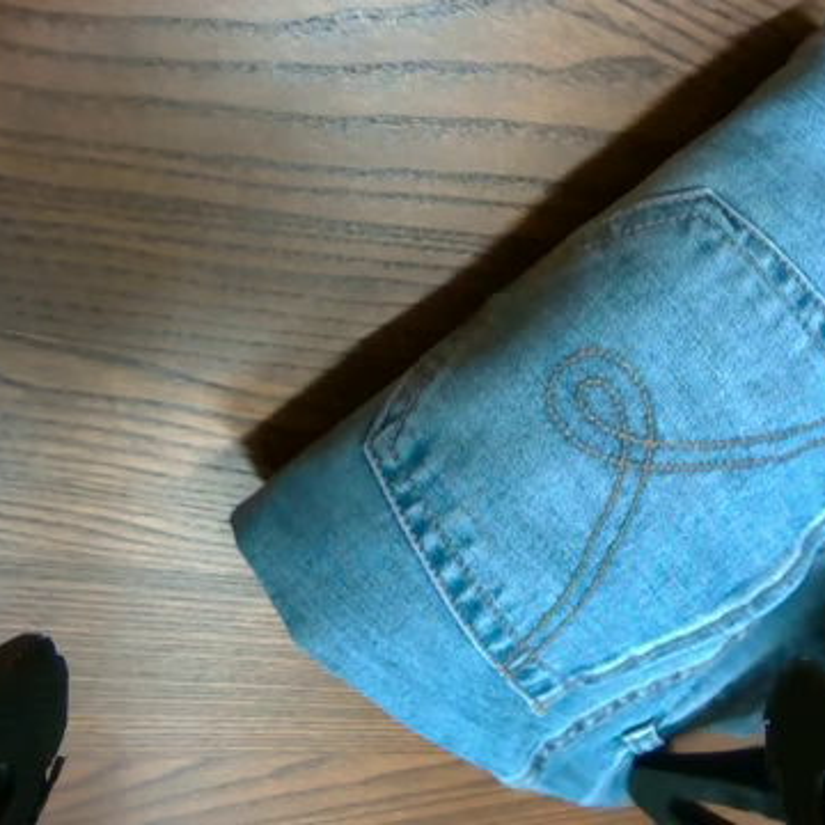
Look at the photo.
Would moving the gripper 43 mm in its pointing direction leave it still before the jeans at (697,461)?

yep

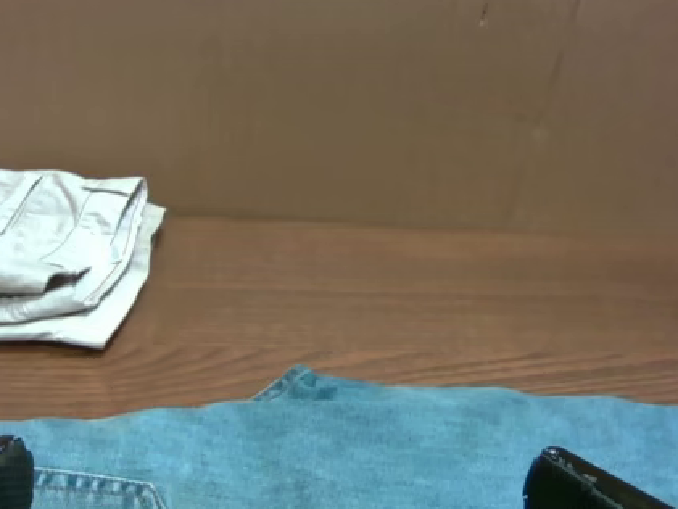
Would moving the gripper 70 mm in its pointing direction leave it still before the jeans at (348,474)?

yep

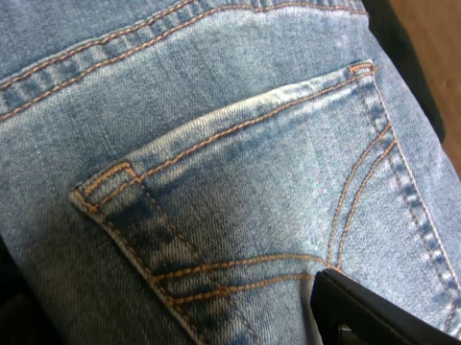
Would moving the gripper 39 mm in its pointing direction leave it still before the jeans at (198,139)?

nope

